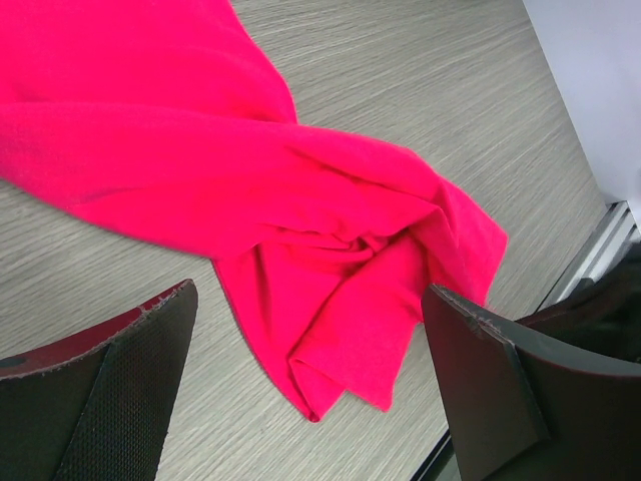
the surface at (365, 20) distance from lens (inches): 14.1
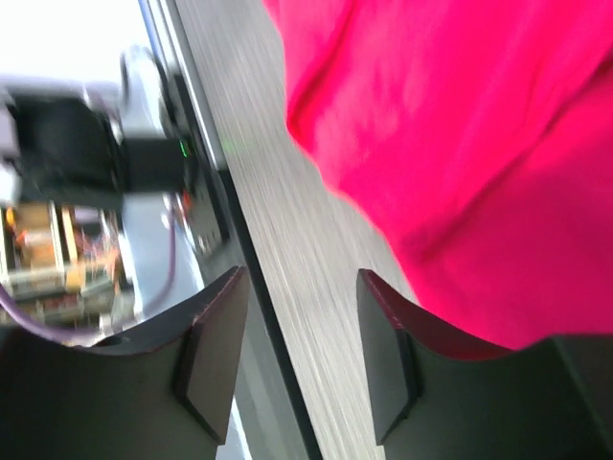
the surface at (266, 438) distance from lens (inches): 12.7
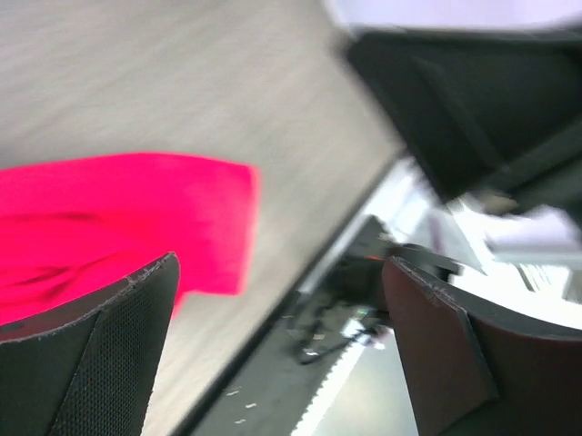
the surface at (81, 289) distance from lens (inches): 11.4
